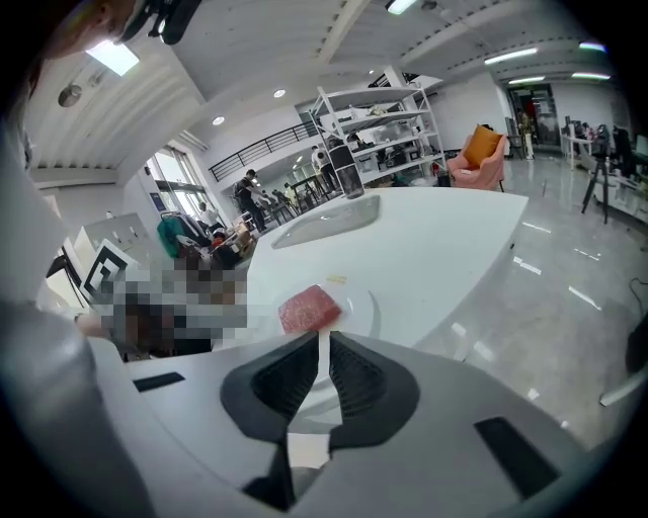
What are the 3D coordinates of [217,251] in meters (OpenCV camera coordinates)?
(-1.732, -0.092, 2.228)

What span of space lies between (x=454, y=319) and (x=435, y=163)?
3.660m

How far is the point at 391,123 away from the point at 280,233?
2473 mm

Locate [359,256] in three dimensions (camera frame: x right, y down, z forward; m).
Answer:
(0.064, -0.001, 0.256)

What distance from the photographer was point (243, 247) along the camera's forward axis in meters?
2.831

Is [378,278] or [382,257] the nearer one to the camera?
[378,278]

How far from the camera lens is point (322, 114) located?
1.857 meters

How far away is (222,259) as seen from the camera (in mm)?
2279

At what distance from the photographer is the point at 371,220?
1.142ft

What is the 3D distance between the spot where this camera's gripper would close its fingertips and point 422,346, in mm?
99

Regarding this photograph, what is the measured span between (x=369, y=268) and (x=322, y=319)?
0.349 feet

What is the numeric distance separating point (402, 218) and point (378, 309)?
237mm

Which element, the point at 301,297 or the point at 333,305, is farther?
the point at 301,297

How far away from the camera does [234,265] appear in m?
2.441

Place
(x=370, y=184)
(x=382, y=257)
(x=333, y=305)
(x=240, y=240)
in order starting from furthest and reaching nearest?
(x=240, y=240) → (x=370, y=184) → (x=382, y=257) → (x=333, y=305)

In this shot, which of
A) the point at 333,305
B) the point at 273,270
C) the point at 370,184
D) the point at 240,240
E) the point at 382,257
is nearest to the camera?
the point at 333,305

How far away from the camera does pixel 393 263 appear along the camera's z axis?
8.11 inches

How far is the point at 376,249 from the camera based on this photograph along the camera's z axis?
0.831ft

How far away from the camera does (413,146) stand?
2114mm

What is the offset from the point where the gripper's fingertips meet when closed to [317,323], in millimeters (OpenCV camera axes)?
(2, 17, 47)

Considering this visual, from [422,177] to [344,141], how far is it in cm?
202.5

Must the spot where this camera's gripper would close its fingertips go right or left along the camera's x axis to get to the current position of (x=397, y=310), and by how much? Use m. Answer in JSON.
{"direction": "right", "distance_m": 0.084}

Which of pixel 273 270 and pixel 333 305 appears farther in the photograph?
pixel 273 270

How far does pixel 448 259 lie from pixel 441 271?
25mm

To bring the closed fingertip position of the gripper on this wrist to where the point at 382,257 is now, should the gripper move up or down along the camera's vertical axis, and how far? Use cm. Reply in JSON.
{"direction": "up", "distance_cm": 5.2}

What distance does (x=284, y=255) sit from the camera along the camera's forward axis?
41.2 centimetres

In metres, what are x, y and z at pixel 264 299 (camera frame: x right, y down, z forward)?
(-0.106, 0.079, 0.266)
